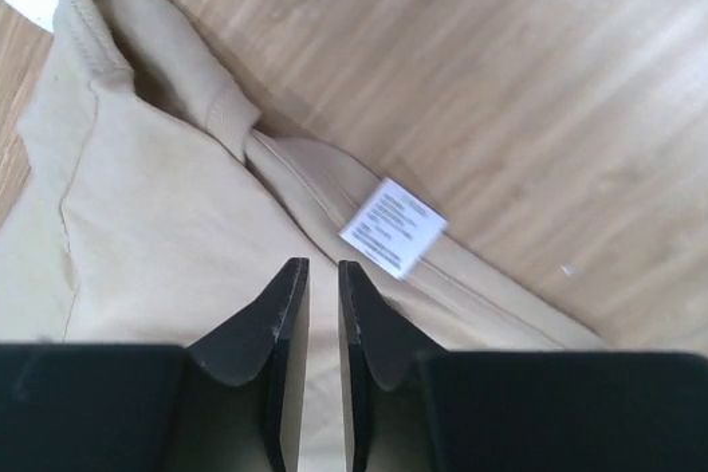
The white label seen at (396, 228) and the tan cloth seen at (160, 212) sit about 0.103 m from each other.
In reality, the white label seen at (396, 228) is 0.031 m wide.
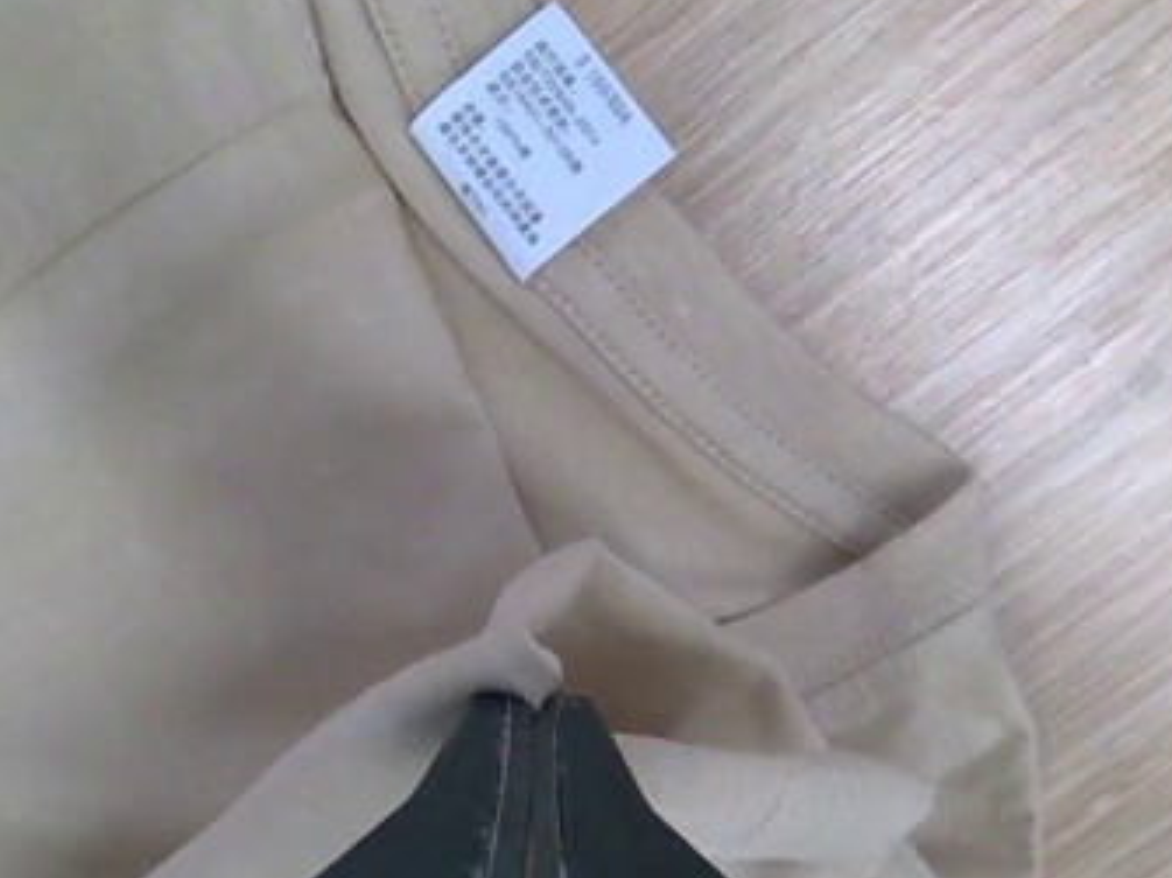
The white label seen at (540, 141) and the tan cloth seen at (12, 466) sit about 0.104 m from each other.
